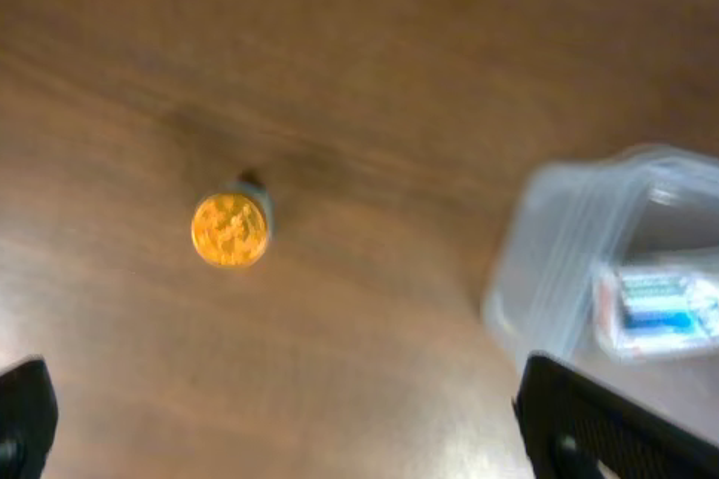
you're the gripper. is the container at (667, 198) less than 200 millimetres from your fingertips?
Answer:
No
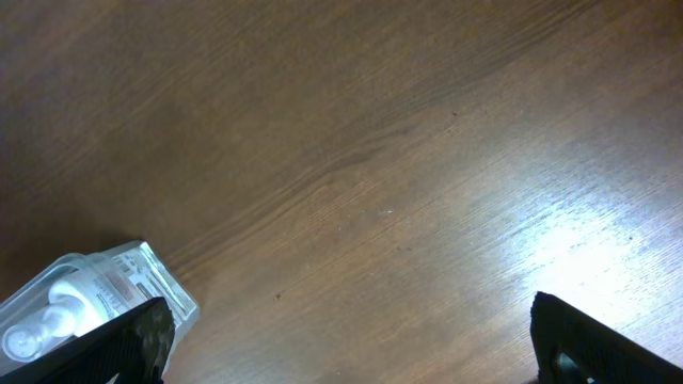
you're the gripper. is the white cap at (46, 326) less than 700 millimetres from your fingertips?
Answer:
Yes
